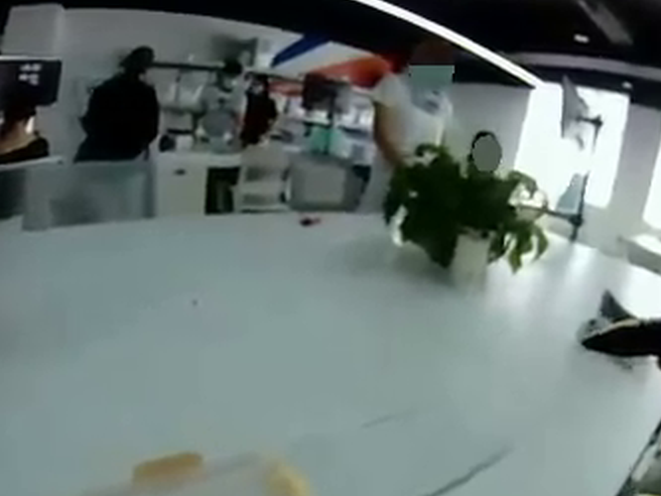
Quick check: how far is the spot at 562,54 from the spot at 243,489 in feet? Use a full sentence.
Answer:
The Euclidean distance from the spot at 562,54 to the spot at 243,489 measures 19.7 ft.
How much distance lies between the spot at 544,0 and the spot at 225,243, point to point in feet? Use a full sentence.
Answer:
As the crow flies, the spot at 544,0 to the spot at 225,243 is 14.5 ft.
Farther one, the spot at 439,433 or the spot at 628,175? Use a full sentence.
Answer:
Looking at the spot at 439,433 and the spot at 628,175, the one further back is the spot at 628,175.
what is distance of the spot at 225,243 to the camera
I need it in feet. Use a full sentence.
Answer:
The camera is separated from the spot at 225,243 by 3.2 ft.
Let me know the depth of the spot at 562,54. I need it in feet. Use a full sentence.
Answer:
From the lens, the spot at 562,54 is about 15.0 ft away.
am i right that the spot at 544,0 is further from camera than the spot at 243,489
(yes/no)
Answer:
Yes
